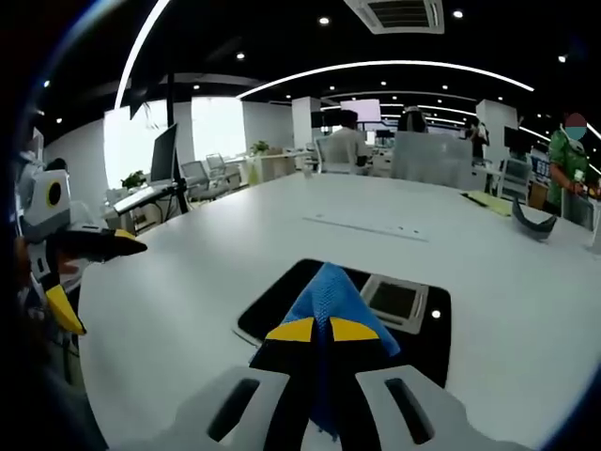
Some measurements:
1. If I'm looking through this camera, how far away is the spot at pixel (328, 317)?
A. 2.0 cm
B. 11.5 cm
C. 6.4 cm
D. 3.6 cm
B.
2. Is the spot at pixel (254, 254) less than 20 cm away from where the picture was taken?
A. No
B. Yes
A.
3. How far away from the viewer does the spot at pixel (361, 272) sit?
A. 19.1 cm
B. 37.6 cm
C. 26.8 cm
C.
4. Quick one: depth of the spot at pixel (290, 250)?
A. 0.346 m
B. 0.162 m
A.
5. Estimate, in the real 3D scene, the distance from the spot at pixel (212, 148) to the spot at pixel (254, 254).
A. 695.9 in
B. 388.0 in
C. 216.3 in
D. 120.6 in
C.
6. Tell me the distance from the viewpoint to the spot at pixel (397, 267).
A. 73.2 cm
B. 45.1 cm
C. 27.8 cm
C.
